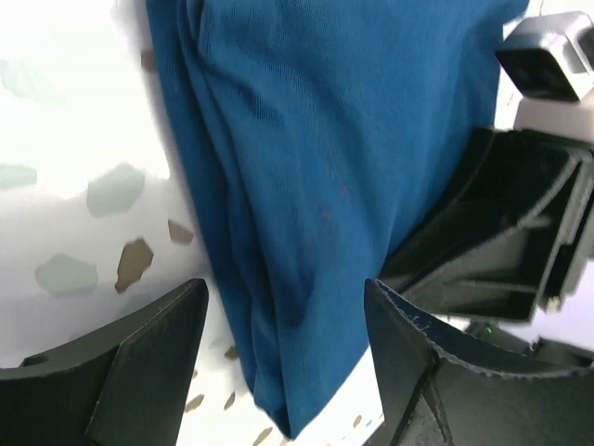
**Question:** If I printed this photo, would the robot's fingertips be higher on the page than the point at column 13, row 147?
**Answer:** No.

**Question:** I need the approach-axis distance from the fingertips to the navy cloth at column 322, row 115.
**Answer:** The navy cloth at column 322, row 115 is 44 millimetres ahead.

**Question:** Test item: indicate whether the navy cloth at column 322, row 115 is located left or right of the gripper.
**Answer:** right

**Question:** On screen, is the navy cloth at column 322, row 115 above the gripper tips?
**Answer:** Yes.

